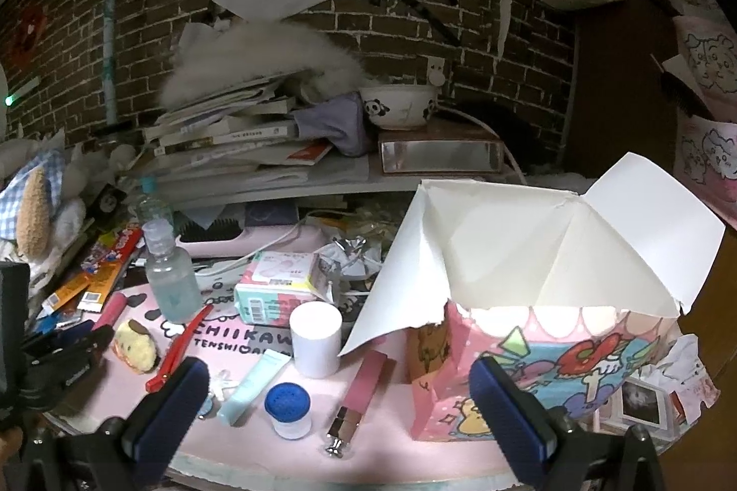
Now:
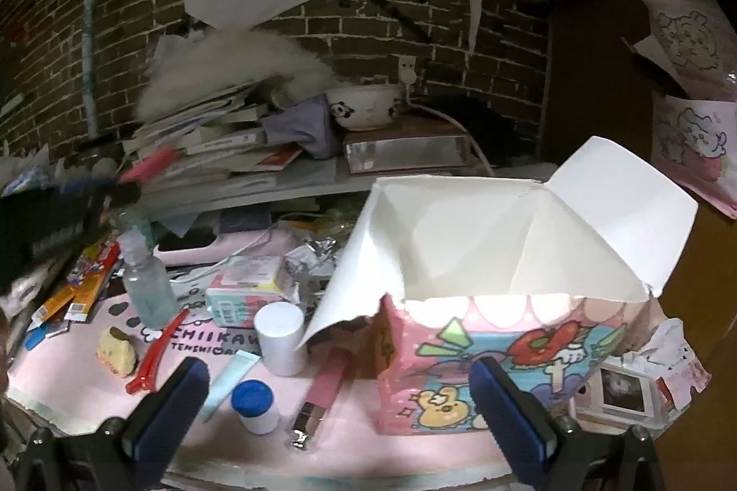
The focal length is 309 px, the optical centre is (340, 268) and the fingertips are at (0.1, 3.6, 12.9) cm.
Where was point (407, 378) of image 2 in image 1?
[459, 386]
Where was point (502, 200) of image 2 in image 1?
[540, 210]
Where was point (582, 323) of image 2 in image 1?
[623, 336]
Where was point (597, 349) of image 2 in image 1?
[632, 361]
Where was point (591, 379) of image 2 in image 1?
[618, 390]
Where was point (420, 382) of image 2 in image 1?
[467, 389]
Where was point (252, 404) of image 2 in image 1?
[288, 408]
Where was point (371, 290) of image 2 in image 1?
[429, 296]
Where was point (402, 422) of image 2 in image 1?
[441, 429]
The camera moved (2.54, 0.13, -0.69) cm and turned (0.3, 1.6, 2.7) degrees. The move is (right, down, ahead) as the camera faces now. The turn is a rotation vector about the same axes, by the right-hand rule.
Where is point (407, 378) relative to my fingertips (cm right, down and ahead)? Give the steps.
Same point in image 1: (459, 386)
Lens distortion: too large to triangulate
Depth by eye ≈ 14.9 cm
Right of the camera ≈ 3.5 cm
Down from the camera ≈ 5.6 cm
From the fingertips = (right, down, depth) − fingertips = (3.5, 5.6, 14.9) − (0.1, 3.6, 12.9) = (3.4, 2.0, 2.0) cm
Between the fingers? no
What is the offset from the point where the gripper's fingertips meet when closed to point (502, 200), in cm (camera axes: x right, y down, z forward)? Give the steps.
Same point in image 1: (540, 210)
Lens distortion: too large to triangulate
Depth by eye ≈ 22.9 cm
Right of the camera ≈ 13.6 cm
Down from the camera ≈ -5.7 cm
From the fingertips = (right, down, depth) − fingertips = (13.6, -5.7, 22.9) − (0.1, 3.6, 12.9) = (13.5, -9.3, 10.0) cm
Between the fingers? no
